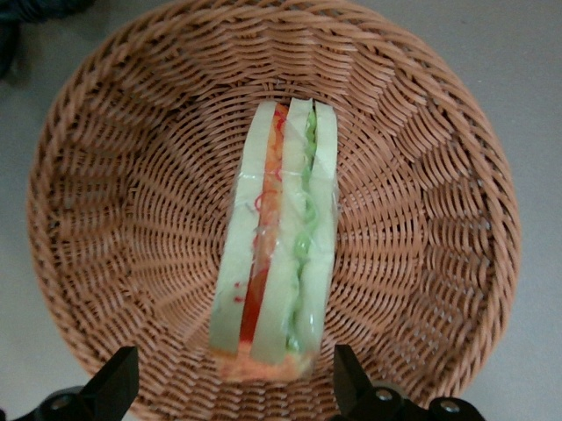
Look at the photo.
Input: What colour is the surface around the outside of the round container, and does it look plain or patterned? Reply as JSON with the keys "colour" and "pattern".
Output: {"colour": "grey", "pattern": "plain"}
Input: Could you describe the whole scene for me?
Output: A round, reddish-brown wicker basket is seen from above on a plain grey surface. Inside it lies what looks like a wrapped sandwich with pale bread and red and green fillings. Two black gripper fingers reach in from the bottom edge, and something dark sits in the top left corner.
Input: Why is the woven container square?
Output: It isn't square; it's round.
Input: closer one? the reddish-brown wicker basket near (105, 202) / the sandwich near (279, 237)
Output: sandwich
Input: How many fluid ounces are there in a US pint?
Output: 16 US fluid ounces
